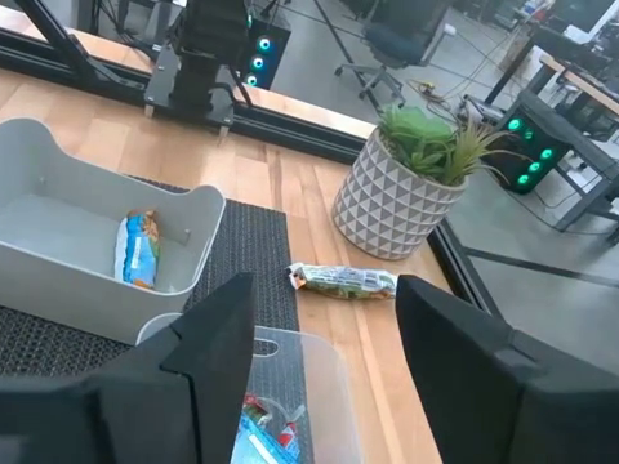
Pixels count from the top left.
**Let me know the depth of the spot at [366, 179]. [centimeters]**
50.2 cm

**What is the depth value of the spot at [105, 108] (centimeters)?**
54.1 cm

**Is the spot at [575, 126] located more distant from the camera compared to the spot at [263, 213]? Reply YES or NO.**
YES

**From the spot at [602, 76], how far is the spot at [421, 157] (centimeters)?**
379.4 cm

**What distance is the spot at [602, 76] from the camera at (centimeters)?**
336.2 cm

